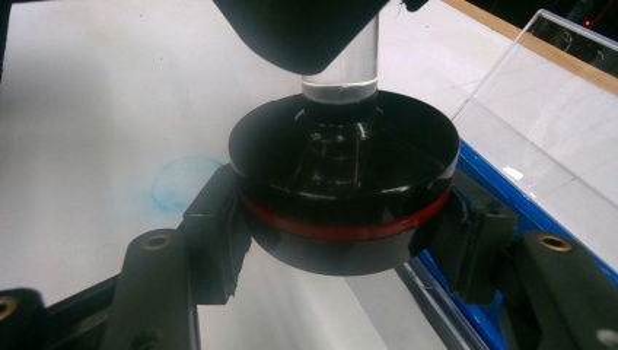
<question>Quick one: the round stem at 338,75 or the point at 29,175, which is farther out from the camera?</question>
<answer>the point at 29,175</answer>
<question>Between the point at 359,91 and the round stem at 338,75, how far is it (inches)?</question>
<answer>0.2 inches</answer>
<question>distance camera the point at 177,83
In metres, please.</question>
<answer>0.254 metres</answer>
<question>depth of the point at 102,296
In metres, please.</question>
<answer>0.063 metres</answer>
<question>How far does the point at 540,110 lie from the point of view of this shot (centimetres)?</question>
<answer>27.7 centimetres</answer>
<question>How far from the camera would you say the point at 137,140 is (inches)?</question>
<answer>8.2 inches</answer>
